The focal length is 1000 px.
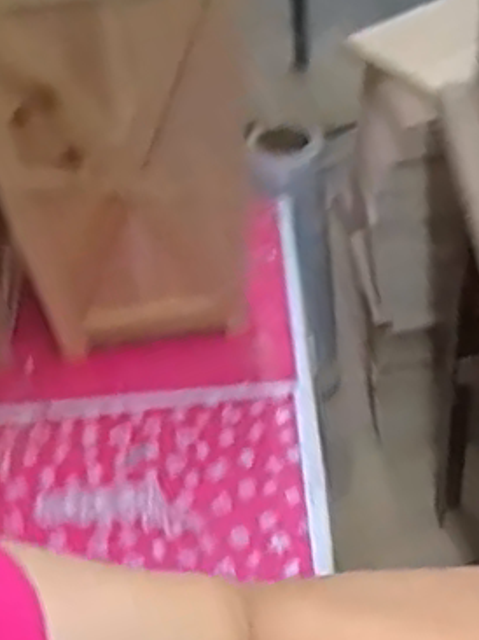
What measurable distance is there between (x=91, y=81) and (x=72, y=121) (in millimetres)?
49

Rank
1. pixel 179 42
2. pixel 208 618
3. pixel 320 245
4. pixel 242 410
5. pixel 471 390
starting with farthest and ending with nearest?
pixel 320 245 > pixel 471 390 > pixel 242 410 > pixel 179 42 > pixel 208 618

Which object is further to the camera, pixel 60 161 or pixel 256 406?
pixel 256 406

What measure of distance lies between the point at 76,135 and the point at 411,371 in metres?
0.579

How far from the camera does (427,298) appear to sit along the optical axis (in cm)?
121.8

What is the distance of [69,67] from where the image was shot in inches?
33.16

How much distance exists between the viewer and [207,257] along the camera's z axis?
3.501 ft

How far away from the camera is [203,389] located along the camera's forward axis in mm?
1053

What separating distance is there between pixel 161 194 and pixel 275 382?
0.744 feet

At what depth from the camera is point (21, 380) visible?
1.075m

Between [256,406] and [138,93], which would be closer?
[138,93]

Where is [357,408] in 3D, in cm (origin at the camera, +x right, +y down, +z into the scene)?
(17.4, 13.0, 146.5)

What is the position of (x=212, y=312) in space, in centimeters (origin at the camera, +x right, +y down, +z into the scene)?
(-3.0, -0.9, 112.2)

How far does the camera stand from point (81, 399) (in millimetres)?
1039

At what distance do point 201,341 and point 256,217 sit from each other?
25.7cm

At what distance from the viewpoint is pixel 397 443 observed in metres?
1.341

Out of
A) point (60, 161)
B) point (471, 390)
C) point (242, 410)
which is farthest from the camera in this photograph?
point (471, 390)

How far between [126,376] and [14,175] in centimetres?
25.7

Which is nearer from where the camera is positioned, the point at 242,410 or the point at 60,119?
the point at 60,119

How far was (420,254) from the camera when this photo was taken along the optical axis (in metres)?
1.199

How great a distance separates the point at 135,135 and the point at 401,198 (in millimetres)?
370

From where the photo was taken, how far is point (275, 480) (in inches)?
37.04

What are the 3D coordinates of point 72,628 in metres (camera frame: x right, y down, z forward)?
(-0.047, 0.087, 0.282)
